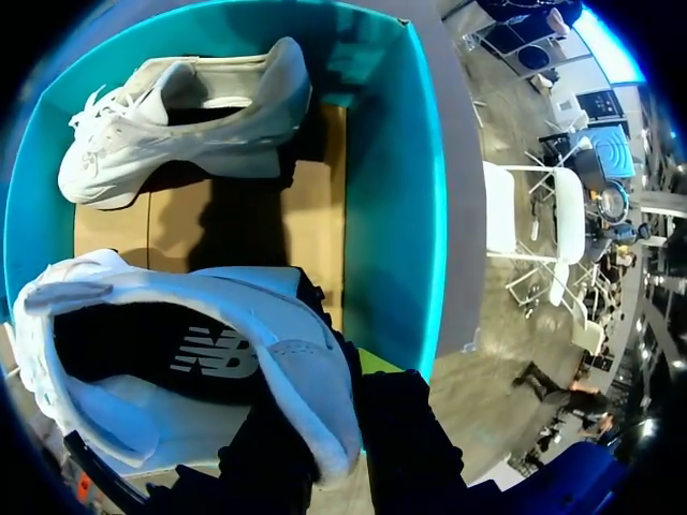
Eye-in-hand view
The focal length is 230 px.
Query: Who's closer to the camera, point (296, 164) or point (473, 428)? Reply in plain English.
Result: Of point (296, 164) and point (473, 428), the camera is closer to point (296, 164).
Query: Distance of point (454, 405) from the lens? Reply in plain English.
Result: Along the camera's viewing axis, point (454, 405) is 145.0 cm out.
Query: Which of point (321, 140) and point (450, 238) is the camera farther from? Reply in plain English.
Result: Between point (321, 140) and point (450, 238), the one lying at greater depth is point (450, 238).
Query: Of the two, point (427, 218) and point (350, 100), which one is farther back? Reply in plain English.
Result: Given point (427, 218) and point (350, 100), the farther one from the lens is point (350, 100).
Query: How far apart are point (321, 140) and point (427, 218) in real space, point to point? Reply in plain English.
Result: The real-world distance between point (321, 140) and point (427, 218) is approximately 16.3 cm.
Query: What distance is there between point (350, 100) and point (296, 164)? Reply in plain English.
Result: Between point (350, 100) and point (296, 164), the distance is 9.6 cm.
